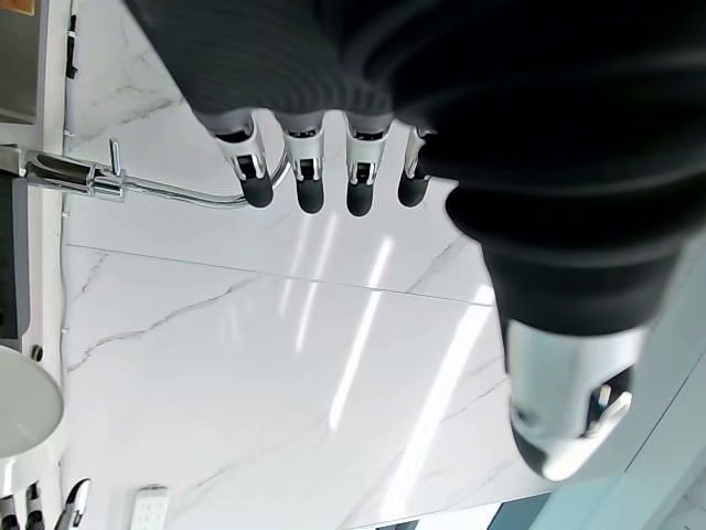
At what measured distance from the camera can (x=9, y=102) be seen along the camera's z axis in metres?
0.377

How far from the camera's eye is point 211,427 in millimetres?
767

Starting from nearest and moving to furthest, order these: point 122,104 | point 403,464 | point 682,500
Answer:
point 122,104 → point 403,464 → point 682,500

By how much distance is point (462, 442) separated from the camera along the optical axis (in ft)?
3.640

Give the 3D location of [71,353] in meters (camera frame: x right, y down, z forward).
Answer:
(-0.513, 0.123, 0.609)

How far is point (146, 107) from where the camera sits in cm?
51.7

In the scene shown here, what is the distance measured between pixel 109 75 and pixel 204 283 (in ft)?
1.120

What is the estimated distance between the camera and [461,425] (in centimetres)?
107.4

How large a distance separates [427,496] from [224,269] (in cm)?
102.2

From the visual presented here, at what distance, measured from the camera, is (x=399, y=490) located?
1089mm

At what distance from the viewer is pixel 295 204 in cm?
64.1

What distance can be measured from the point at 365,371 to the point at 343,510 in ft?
1.626

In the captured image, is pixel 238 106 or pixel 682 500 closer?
pixel 238 106

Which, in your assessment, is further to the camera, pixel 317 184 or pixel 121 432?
pixel 121 432

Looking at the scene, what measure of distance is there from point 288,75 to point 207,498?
1.021 metres

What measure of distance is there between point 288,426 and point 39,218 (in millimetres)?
633

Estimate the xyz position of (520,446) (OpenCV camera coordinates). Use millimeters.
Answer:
(50, 51, 107)

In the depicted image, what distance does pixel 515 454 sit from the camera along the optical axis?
1.255 meters

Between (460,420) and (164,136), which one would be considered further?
(460,420)

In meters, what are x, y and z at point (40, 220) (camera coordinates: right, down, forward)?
(-0.435, -0.088, 0.465)

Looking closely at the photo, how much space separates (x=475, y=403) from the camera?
1058 mm

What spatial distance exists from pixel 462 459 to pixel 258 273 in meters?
0.947

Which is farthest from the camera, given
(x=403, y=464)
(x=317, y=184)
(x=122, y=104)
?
(x=403, y=464)
